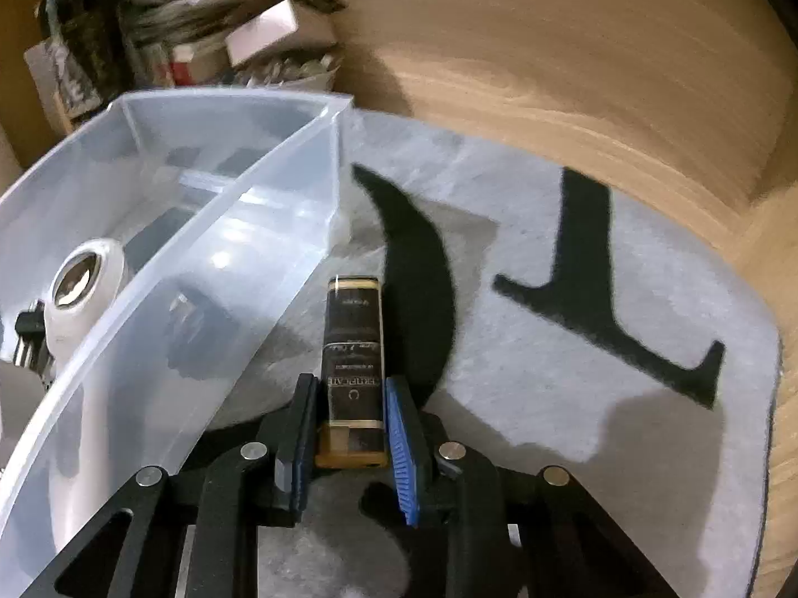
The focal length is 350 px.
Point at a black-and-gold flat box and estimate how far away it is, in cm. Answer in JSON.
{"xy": [353, 357], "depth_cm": 12.1}
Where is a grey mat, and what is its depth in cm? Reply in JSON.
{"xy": [608, 380], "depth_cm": 12.4}
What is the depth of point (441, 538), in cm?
9.5
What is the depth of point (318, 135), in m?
0.111
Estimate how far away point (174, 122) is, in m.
0.156
